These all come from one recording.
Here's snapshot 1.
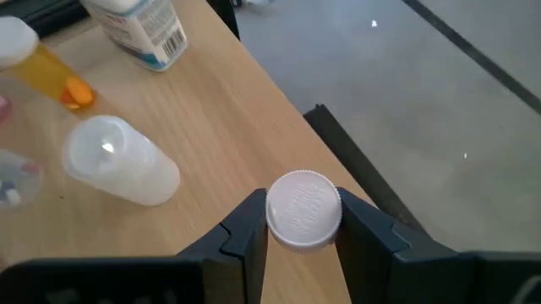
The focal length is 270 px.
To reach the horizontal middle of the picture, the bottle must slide right.
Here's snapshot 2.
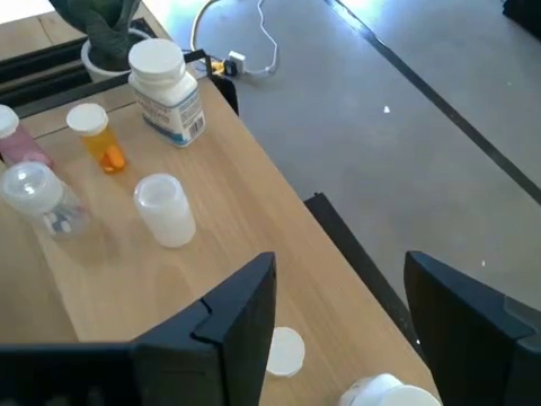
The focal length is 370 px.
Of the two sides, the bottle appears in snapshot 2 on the left.
